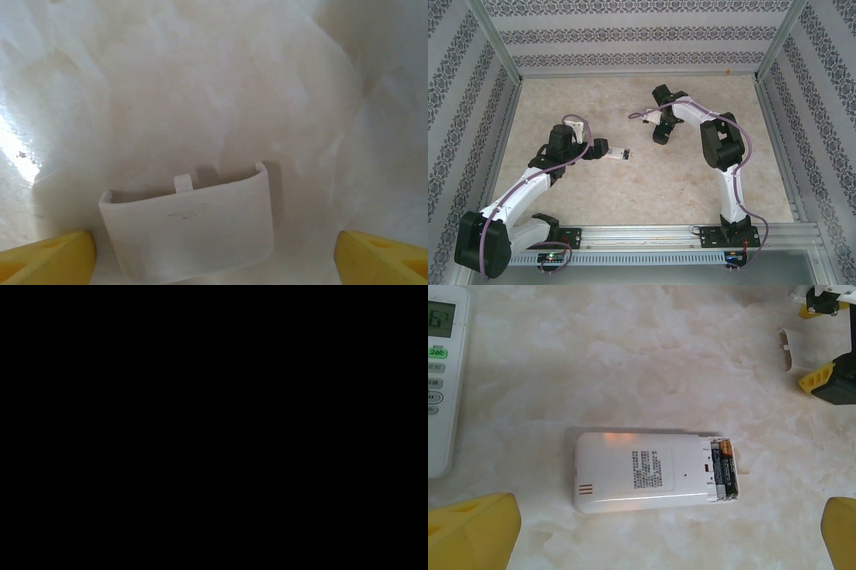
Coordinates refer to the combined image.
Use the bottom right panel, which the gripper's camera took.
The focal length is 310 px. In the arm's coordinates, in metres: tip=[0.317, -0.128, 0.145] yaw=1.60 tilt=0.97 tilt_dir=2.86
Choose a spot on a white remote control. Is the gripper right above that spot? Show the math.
White remote control: pixel (646, 470)
Where the gripper would land: (590, 528)
Offset right in the image ~ 0.031 m
Offset up in the image ~ 0.037 m
Image right, in the arm's axes = (cos(yaw), sin(yaw)) = (cos(1.60), sin(1.60)) = (-0.029, 1.000)
Image up, in the arm's axes = (-sin(yaw), cos(yaw)) = (-1.000, -0.029)
Move = offset right * image right + offset up * image up = 0.031 * (-0.029, 1.000) + 0.037 * (-1.000, -0.029) = (-0.038, 0.030) m
New position = tip + move = (0.317, -0.128) + (-0.038, 0.030) = (0.279, -0.098) m
Distance to move = sqrt((-0.038)**2 + 0.030**2) = 0.048 m
Lined up (within 0.02 m)? 0.048 >= 0.02, so no
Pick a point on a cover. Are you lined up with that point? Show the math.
Cover: pixel (789, 354)
Where the gripper would land: (590, 528)
Offset right in the image ~ 0.200 m
Offset up in the image ~ 0.186 m
Image right, in the arm's axes = (cos(yaw), sin(yaw)) = (cos(1.60), sin(1.60)) = (-0.029, 1.000)
Image up, in the arm's axes = (-sin(yaw), cos(yaw)) = (-1.000, -0.029)
Move = offset right * image right + offset up * image up = 0.200 * (-0.029, 1.000) + 0.186 * (-1.000, -0.029) = (-0.192, 0.195) m
New position = tip + move = (0.317, -0.128) + (-0.192, 0.195) = (0.125, 0.067) m
Distance to move = sqrt((-0.192)**2 + 0.195**2) = 0.274 m
Lined up (within 0.02 m)? 0.274 >= 0.02, so no
